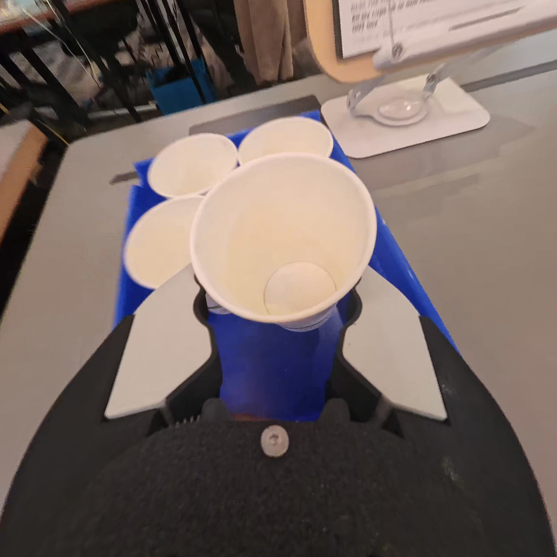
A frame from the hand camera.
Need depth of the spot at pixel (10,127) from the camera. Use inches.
18.5 inches
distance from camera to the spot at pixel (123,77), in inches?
78.9 inches
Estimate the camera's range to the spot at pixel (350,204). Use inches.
4.6 inches
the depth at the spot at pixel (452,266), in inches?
10.2 inches
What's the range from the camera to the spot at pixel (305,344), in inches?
9.6 inches
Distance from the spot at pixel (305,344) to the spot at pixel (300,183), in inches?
6.6 inches
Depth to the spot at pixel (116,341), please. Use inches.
3.0 inches
